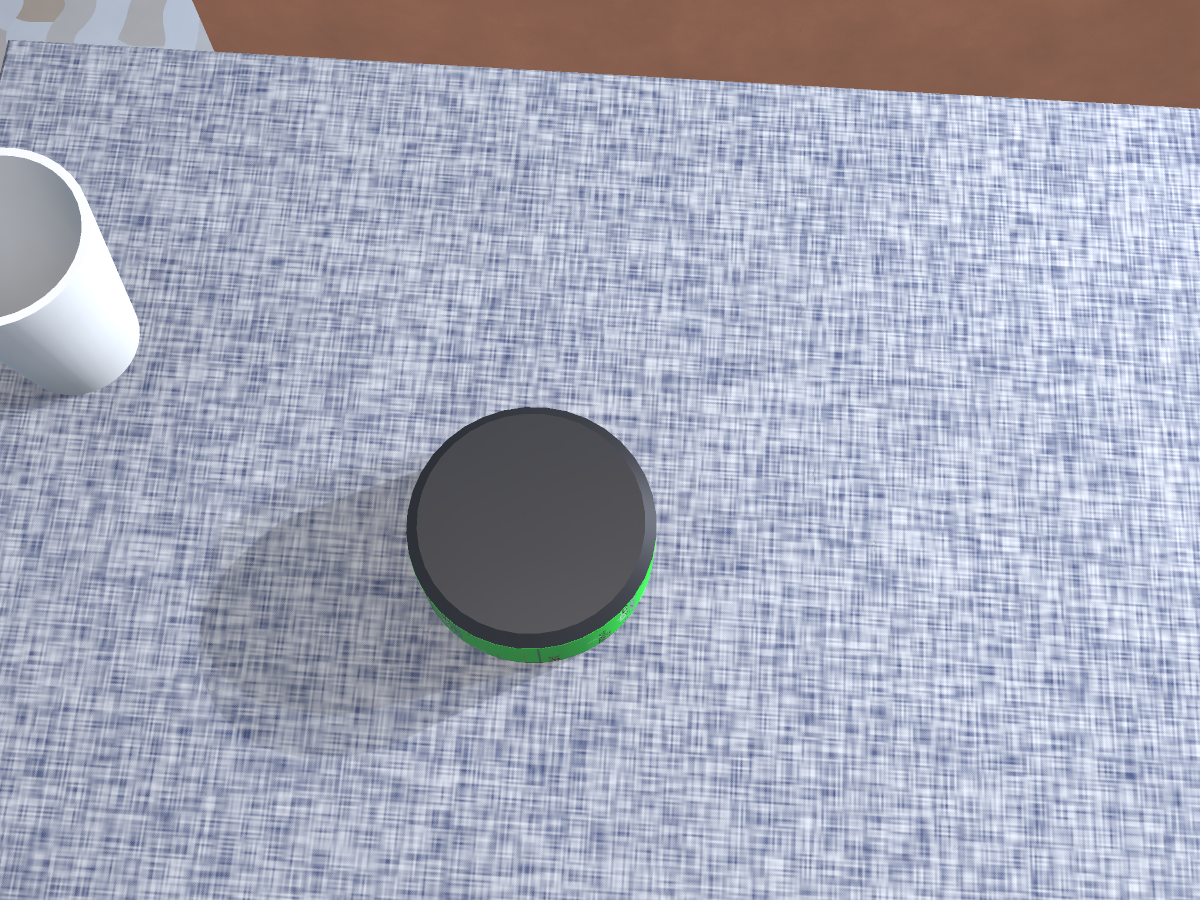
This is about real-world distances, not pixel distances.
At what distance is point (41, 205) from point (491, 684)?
0.228 m

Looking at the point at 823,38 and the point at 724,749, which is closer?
the point at 724,749

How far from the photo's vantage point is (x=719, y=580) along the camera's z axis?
0.498 m

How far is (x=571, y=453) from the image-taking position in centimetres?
47.6

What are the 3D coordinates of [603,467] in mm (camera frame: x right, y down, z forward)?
(1, 6, 475)

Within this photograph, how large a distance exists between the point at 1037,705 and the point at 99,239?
35.7 centimetres

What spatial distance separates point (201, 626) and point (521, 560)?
121mm

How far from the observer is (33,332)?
0.453m

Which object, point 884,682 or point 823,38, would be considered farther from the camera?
point 823,38

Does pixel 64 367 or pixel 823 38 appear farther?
pixel 823 38

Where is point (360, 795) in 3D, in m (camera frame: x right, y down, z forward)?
(-0.081, 0.117, 0.473)

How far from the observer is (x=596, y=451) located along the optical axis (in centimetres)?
47.7

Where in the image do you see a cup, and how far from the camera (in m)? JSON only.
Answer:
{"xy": [34, 258], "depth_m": 0.510}

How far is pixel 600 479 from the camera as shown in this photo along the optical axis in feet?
1.553

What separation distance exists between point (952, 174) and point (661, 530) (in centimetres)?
18.8

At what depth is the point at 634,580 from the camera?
18.26 inches

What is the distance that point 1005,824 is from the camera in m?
0.471

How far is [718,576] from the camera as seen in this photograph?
19.62 inches
